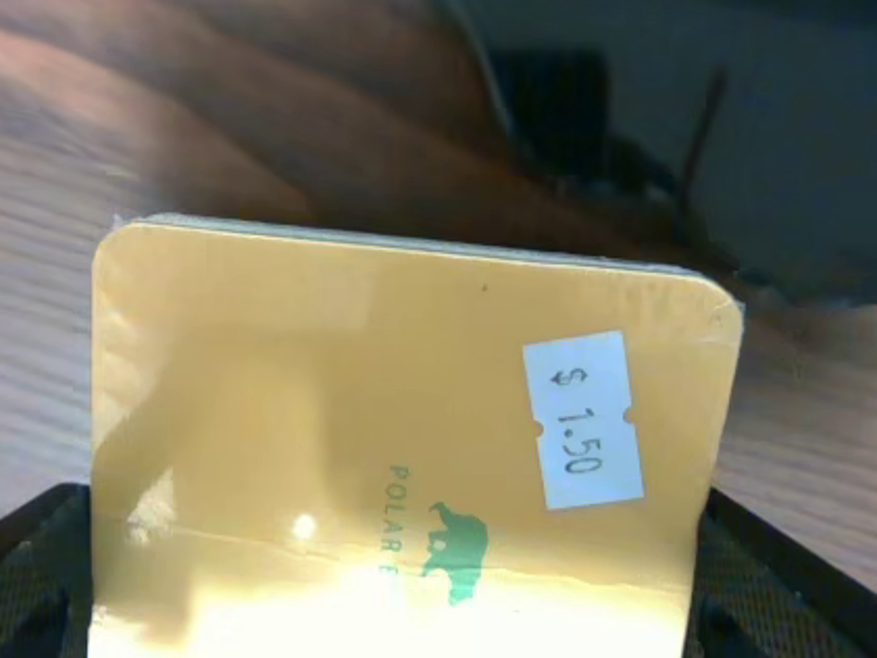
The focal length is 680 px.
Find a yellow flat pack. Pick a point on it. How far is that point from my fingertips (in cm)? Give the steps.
Where the fingertips would meet: at (372, 523), depth ≈ 9.5 cm
Yellow flat pack: at (394, 409), depth ≈ 8.1 cm
Ahead = object depth − fingertip depth = 8.1 − 9.5 = -1.4 cm
Right of the fingertips ≈ 0.3 cm
Down from the fingertips ≈ -1.9 cm
Straight-line distance = √(ahead² + right² + down²) = √((-1.4)² + 0.3² + (-1.9)²) = 2.4 cm
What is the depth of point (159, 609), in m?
0.086
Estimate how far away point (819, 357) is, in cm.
10.3
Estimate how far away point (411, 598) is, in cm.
8.4
